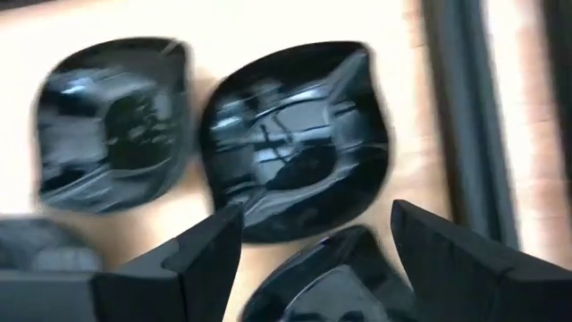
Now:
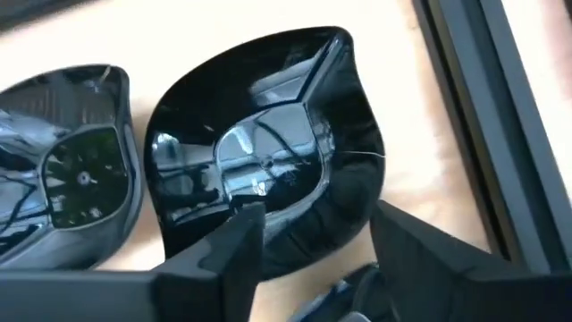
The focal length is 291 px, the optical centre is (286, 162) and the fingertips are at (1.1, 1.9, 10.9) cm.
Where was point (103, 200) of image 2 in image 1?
[150, 152]
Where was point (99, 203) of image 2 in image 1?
[147, 154]
